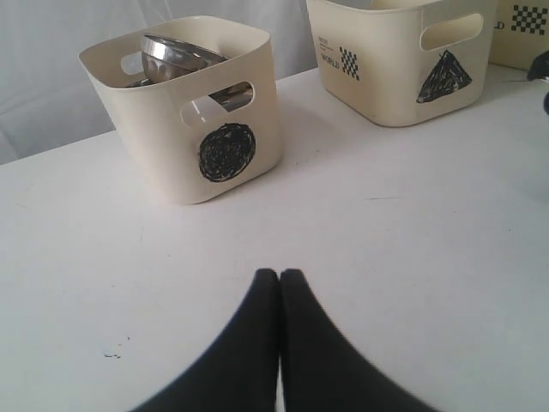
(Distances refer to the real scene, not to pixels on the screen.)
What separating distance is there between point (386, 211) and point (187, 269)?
0.191m

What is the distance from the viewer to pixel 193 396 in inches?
2.45

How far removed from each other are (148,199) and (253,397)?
0.452 meters

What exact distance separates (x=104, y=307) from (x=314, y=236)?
0.190 meters

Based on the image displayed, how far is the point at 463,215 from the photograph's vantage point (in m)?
0.375

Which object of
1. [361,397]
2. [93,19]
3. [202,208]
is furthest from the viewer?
[93,19]

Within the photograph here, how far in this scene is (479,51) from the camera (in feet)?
1.615

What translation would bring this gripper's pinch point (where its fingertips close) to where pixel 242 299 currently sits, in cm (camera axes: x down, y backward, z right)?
(5.8, -21.8, -2.7)

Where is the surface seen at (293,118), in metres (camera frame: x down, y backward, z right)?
(-0.097, -0.601, 0.029)

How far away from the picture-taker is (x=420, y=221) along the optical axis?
378mm

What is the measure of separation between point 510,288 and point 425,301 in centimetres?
6.1

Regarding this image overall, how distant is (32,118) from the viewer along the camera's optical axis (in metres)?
0.693

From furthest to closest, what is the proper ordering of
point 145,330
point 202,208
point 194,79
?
point 202,208, point 194,79, point 145,330

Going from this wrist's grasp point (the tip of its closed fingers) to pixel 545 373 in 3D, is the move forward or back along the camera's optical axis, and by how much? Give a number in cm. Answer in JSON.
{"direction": "forward", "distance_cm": 13.2}

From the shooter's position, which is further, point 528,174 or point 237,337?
point 528,174

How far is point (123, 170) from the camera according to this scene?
56.2 cm

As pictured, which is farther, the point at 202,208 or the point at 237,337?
the point at 202,208

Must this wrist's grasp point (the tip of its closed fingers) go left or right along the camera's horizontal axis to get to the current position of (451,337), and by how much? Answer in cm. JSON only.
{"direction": "right", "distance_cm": 11.5}

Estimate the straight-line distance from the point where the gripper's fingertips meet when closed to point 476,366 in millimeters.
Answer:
205

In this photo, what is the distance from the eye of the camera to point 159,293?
0.359 metres

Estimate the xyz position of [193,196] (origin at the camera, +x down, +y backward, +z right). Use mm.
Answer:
(10, -450, -86)

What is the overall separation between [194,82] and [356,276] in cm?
21.9

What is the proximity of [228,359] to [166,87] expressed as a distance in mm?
329

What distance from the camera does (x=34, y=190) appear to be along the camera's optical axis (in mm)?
556

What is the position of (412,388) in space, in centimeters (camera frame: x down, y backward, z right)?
(12.2, -25.8, 8.4)

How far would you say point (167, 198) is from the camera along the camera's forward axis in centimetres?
46.3

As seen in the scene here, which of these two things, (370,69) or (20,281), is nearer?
(20,281)
